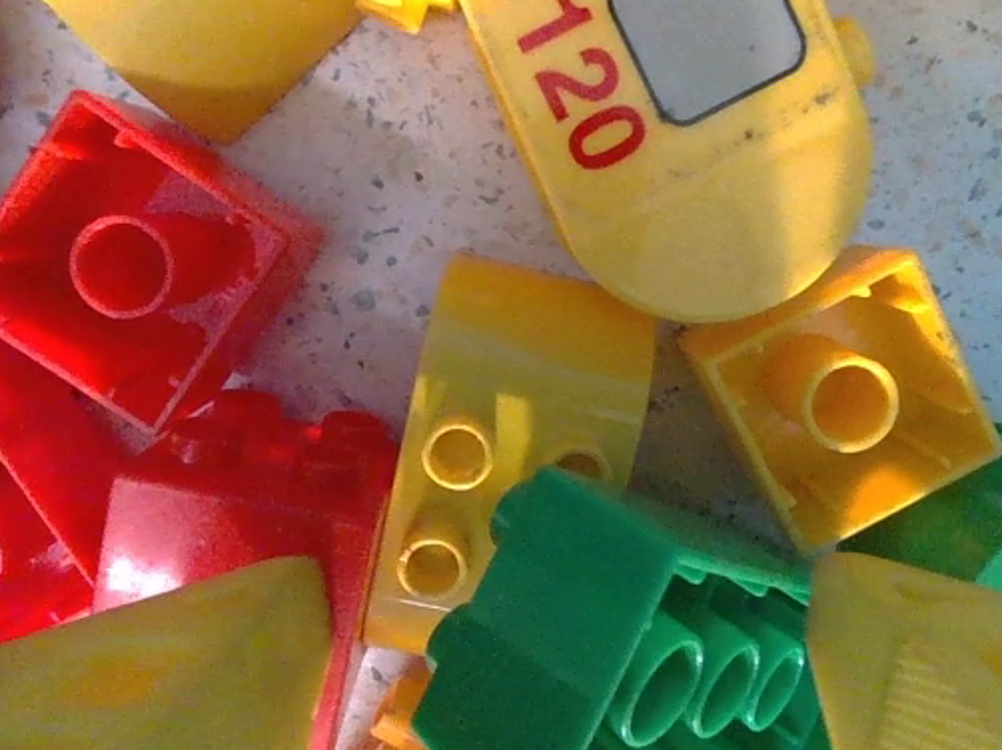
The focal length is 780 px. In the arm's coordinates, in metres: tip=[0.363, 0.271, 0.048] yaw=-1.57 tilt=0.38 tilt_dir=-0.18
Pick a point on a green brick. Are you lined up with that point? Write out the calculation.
Green brick: at (603, 617)
Where the gripper would land: (567, 595)
Error right in the picture ≈ 0.002 m
Error up in the picture ≈ 0.007 m, ignoring height (the point only appears below the landing spot because of the viewpoint)
Picture right, in the arm's axes = (cos(yaw), sin(yaw)) = (cos(-1.57), sin(-1.57)) = (0.001, -1.000)
Picture up, in the arm's axes = (-sin(yaw), cos(yaw)) = (1.000, 0.001)
Move = error right × picture right + error up × picture up = 0.002 × (0.001, -1.000) + 0.007 × (1.000, 0.001) = (0.007, -0.002) m
Target = tip + move = (0.363, 0.271) + (0.007, -0.002) = (0.370, 0.269) m
Distance to move = √(0.007² + (-0.002)²) = 0.007 m
Lined up (within 0.02 m)? 0.007 < 0.02, so yes
